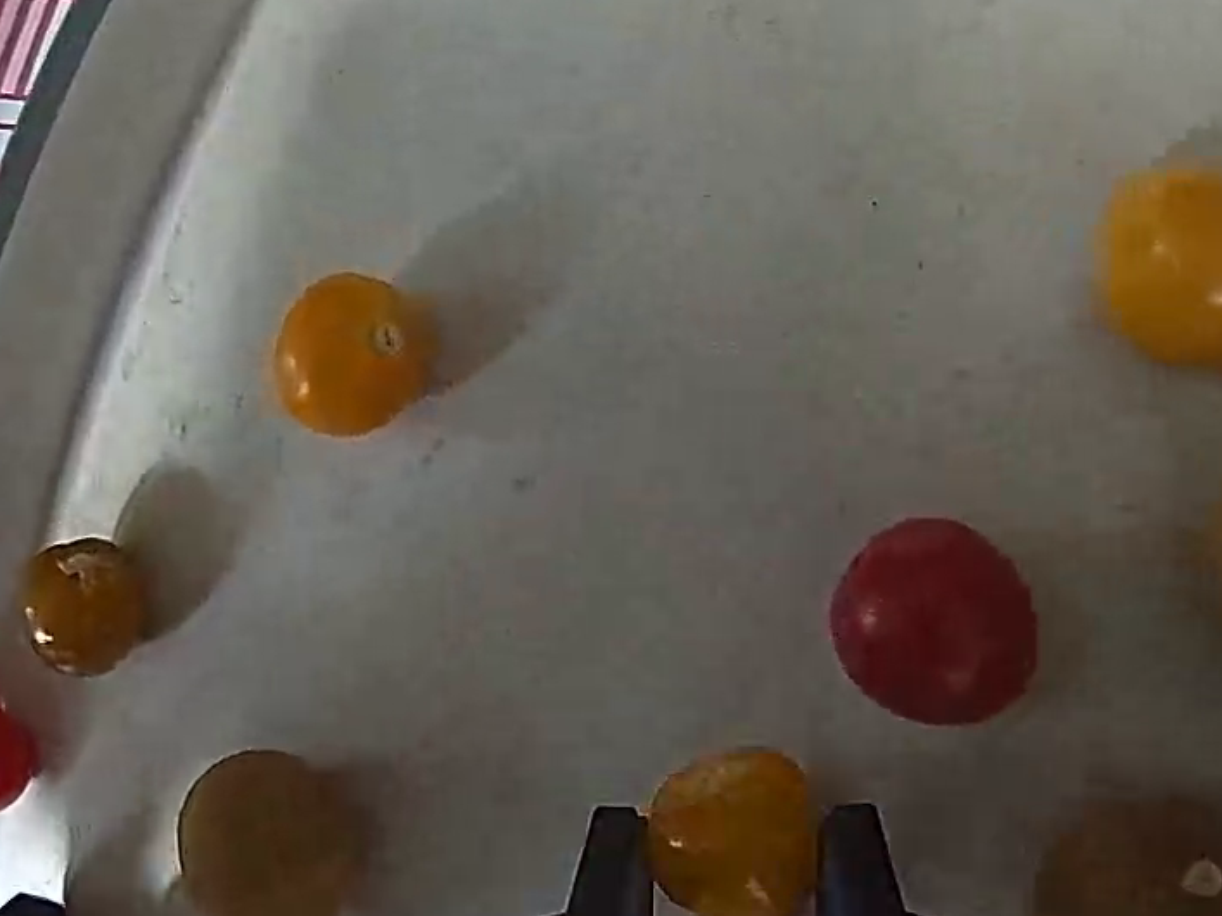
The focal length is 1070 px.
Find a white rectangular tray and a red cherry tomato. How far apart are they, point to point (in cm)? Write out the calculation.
White rectangular tray: at (718, 23), depth ≈ 13.8 cm
Red cherry tomato: at (929, 616), depth ≈ 11.1 cm
Difference in the image plane ≈ 8.6 cm
Depth difference = 13.8 - 11.1 = 2.7 cm
Total distance = √(difference in the image plane² + depth difference²) = √(8.6² + 2.7²) = 9.0 cm
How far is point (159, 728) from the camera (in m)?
0.161
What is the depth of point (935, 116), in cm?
13.1
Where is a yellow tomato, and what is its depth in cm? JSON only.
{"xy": [1198, 256], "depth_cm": 10.3}
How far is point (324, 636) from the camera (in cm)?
15.2
